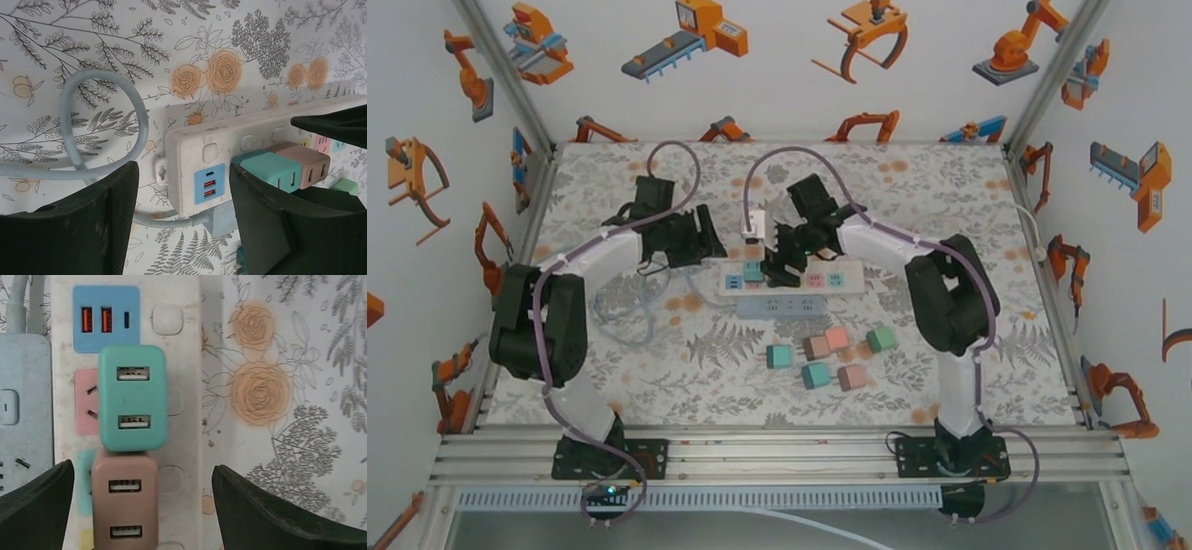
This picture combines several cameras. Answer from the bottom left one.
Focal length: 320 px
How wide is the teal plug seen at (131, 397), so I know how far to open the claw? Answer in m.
About 0.025 m.
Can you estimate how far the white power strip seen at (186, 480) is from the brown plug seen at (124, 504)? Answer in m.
About 0.057 m.
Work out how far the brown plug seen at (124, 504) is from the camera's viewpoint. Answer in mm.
About 120 mm.
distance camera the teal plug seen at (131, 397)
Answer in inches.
About 4.6 in.
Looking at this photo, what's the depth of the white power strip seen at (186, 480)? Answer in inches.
About 6.6 in.
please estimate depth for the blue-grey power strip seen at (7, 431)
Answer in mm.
About 162 mm.
